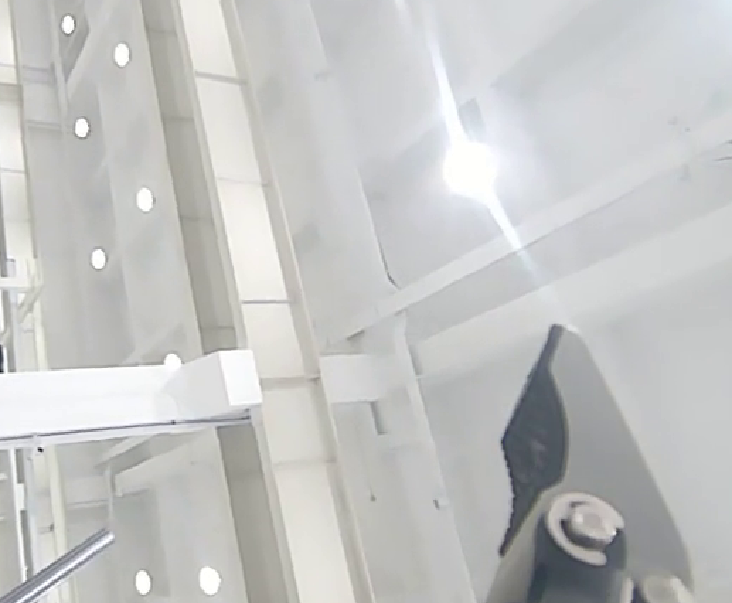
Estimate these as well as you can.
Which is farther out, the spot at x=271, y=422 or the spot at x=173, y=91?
The spot at x=173, y=91
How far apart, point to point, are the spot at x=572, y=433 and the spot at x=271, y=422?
About 16.6 feet
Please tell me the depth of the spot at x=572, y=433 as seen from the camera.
About 0.4 feet
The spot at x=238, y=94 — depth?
About 18.7 feet
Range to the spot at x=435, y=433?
About 16.1 feet
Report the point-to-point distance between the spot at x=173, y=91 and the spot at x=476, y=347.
About 11.8 feet
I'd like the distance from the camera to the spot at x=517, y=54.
About 14.1 feet
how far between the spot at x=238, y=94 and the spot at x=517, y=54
About 7.9 feet
